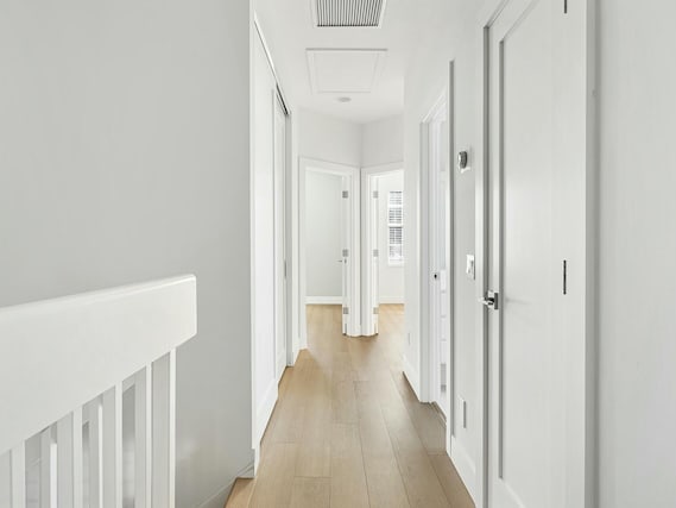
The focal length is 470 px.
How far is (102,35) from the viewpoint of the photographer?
1.98 meters

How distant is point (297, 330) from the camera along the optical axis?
184 inches

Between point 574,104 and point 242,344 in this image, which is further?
point 242,344

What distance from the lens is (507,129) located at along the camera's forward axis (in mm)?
1754

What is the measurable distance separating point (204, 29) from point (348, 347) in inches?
143

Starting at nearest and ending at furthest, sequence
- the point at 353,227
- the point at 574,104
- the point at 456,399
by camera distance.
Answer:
1. the point at 574,104
2. the point at 456,399
3. the point at 353,227

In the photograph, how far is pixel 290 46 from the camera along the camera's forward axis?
3.46m

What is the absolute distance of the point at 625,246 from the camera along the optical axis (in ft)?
3.33

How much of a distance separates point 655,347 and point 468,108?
5.12 ft

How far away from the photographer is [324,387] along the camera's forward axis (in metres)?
3.67

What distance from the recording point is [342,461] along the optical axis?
2.41 m

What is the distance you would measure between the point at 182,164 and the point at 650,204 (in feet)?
5.81

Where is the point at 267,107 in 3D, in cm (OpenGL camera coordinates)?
(-46, 97, -309)

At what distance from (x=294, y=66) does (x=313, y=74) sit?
22 centimetres

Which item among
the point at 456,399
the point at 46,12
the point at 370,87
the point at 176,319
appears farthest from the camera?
the point at 370,87

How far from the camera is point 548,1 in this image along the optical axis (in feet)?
4.54

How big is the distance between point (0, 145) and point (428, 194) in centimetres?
259

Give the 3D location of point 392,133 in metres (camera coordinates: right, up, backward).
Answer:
(0.62, 1.36, -5.33)

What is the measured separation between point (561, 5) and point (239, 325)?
172 centimetres

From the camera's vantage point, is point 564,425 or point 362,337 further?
point 362,337

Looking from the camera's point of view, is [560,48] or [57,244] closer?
[560,48]

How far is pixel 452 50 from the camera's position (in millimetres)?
2486

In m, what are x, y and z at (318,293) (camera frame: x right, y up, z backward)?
(-0.34, -0.70, -8.37)
